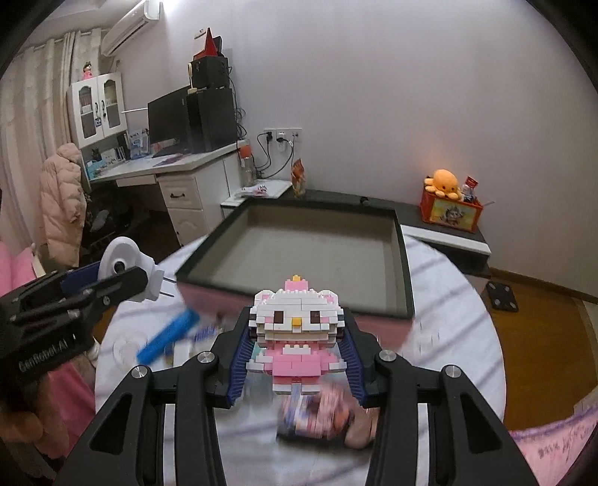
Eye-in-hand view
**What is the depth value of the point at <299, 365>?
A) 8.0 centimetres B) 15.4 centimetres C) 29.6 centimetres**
A

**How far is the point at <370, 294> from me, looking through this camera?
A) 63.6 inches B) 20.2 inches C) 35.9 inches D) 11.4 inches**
D

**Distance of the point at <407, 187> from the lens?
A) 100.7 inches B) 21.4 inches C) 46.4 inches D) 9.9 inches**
C

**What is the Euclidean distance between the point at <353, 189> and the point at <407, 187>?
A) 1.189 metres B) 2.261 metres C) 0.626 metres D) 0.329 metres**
D

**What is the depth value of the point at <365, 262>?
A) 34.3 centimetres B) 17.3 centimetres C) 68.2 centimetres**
A

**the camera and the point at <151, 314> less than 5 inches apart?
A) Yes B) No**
B

